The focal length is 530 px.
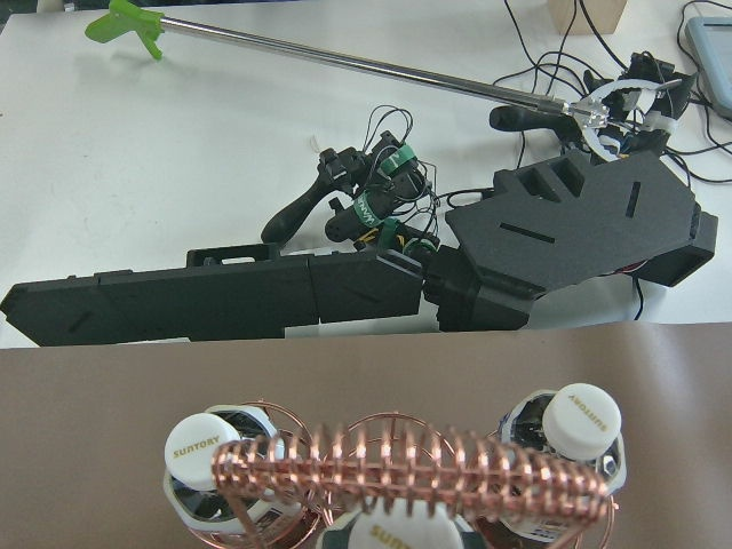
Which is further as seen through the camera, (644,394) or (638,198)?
(638,198)

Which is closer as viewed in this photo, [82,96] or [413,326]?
[413,326]

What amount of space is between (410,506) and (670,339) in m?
0.421

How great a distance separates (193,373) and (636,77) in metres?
0.632

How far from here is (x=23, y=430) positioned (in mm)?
444

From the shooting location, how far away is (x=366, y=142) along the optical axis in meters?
0.748

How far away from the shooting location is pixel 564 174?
22.33 inches

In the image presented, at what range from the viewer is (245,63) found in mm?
839

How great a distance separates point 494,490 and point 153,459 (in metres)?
0.381

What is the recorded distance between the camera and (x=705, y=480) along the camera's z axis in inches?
16.41

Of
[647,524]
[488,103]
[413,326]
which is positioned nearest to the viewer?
[647,524]

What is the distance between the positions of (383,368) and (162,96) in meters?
0.584

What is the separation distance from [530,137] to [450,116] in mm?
118

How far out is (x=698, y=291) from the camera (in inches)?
24.35

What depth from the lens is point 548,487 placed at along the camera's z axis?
0.403 ft

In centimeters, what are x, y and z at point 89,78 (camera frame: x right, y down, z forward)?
(-43.1, -31.0, 82.6)

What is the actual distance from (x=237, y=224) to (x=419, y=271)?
28.7 cm

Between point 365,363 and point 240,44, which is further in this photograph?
point 240,44

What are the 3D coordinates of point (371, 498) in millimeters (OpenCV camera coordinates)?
(1, 58, 139)

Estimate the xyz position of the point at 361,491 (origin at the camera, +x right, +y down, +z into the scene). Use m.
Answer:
(-0.001, 0.053, 0.131)

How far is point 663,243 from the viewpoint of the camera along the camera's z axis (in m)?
0.494

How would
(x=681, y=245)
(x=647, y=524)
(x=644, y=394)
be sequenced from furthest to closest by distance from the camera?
(x=681, y=245) > (x=644, y=394) > (x=647, y=524)

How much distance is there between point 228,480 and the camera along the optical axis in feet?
0.427
